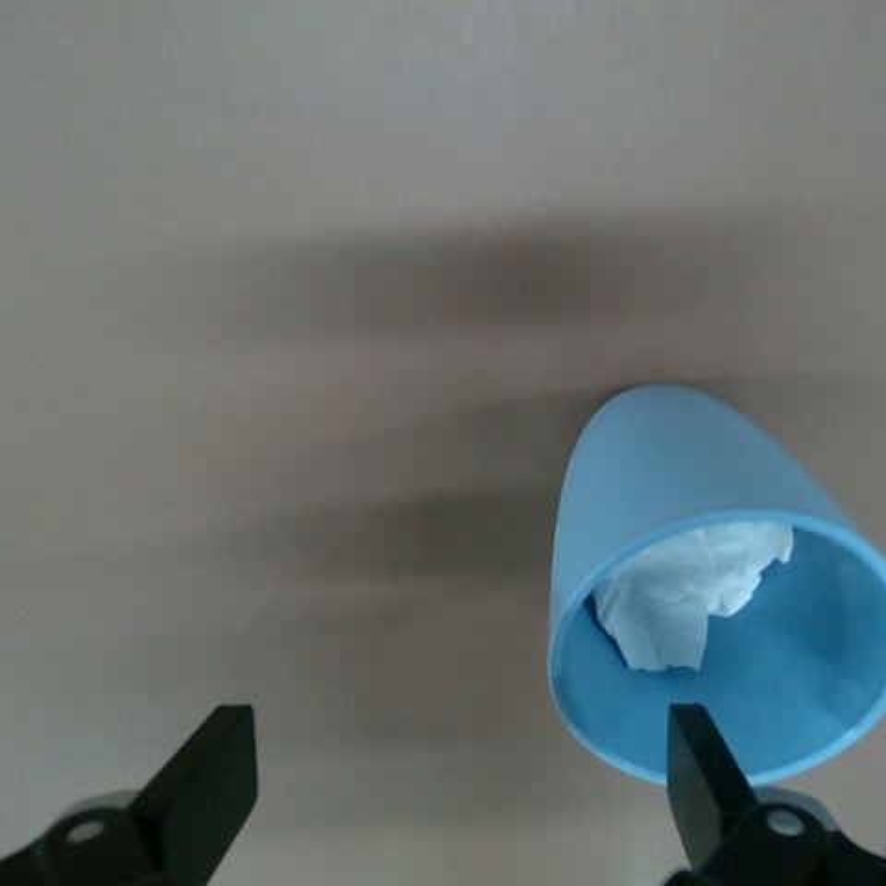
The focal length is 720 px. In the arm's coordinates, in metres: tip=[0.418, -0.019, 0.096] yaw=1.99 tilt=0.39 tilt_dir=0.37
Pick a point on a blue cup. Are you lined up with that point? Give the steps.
Blue cup: pixel (803, 669)
Going straight down, the gripper lands at: (484, 490)
Gap right in the picture: about 0.091 m
Gap up in the picture: about -0.012 m
Picture right, in the arm's axes = (cos(yaw), sin(yaw)) = (cos(1.99), sin(1.99)) = (-0.407, 0.913)
Picture up, in the arm's axes = (-sin(yaw), cos(yaw)) = (-0.913, -0.407)
Move = gap right * picture right + gap up * picture up = 0.091 * (-0.407, 0.913) + (-0.012) * (-0.913, -0.407) = (-0.026, 0.088) m
Goal = tip + move = (0.418, -0.019) + (-0.026, 0.088) = (0.392, 0.069) m
Length of the move = sqrt((-0.026)^2 + 0.088^2) = 0.092 m
Lined up (within 0.02 m)? 0.092 >= 0.02, so no
